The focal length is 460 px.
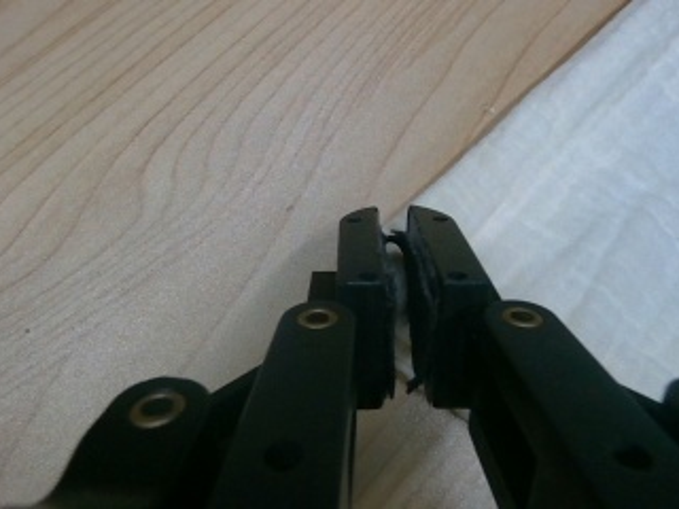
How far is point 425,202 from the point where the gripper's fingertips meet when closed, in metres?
0.020

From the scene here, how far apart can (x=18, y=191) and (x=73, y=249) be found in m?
0.021

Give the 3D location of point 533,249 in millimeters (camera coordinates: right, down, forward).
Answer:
(50, -1, 117)

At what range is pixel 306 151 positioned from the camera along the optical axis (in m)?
0.123

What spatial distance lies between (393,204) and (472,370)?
54 millimetres

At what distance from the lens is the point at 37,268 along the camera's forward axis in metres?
0.111

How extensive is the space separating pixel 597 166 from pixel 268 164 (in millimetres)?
91

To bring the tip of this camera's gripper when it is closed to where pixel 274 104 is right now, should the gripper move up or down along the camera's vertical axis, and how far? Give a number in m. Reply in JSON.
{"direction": "up", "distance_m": 0.043}

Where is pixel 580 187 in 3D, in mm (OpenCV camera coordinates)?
(66, -18, 123)

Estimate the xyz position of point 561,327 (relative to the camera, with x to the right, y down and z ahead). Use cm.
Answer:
(3.4, 1.1, 6.9)

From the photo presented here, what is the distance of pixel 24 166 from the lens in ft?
0.390

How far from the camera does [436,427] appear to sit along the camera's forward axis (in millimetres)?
103

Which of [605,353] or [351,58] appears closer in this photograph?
[605,353]

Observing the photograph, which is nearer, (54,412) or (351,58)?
(54,412)

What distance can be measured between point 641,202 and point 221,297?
0.375 feet

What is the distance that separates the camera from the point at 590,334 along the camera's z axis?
11.1 centimetres

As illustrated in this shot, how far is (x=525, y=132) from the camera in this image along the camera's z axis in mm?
128

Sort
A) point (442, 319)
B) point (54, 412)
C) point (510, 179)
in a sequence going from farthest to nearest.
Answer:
point (510, 179) → point (54, 412) → point (442, 319)

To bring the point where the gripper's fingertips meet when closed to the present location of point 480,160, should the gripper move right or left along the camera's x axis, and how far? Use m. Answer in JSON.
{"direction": "right", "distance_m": 0.024}

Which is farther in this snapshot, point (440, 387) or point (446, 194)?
point (446, 194)

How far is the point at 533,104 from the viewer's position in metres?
0.131

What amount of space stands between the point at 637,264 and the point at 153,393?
0.118 metres

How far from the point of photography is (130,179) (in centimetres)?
11.9

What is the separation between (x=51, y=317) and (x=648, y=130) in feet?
0.543

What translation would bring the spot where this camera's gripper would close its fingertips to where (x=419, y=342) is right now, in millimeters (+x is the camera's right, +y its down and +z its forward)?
(0, 15, -22)

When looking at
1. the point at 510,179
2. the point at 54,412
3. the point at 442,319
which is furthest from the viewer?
the point at 510,179

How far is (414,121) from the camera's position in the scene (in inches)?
5.02
